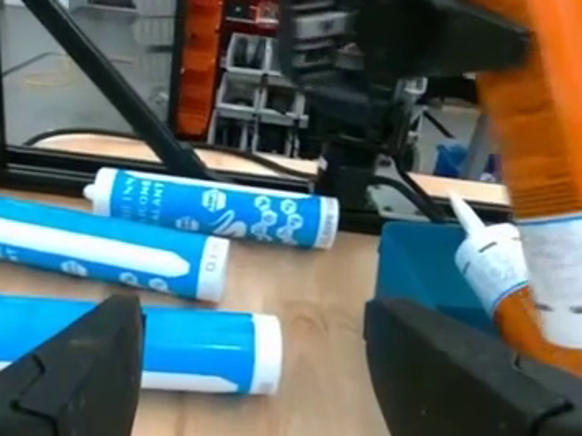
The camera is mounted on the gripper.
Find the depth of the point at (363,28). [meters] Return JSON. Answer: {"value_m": 0.262}
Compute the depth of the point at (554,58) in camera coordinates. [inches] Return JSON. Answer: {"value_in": 8.8}
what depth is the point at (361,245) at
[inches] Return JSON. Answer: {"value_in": 20.2}
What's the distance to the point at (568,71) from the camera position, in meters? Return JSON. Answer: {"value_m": 0.222}
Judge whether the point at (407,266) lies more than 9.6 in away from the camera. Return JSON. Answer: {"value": true}
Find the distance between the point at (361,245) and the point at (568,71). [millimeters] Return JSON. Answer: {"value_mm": 306}
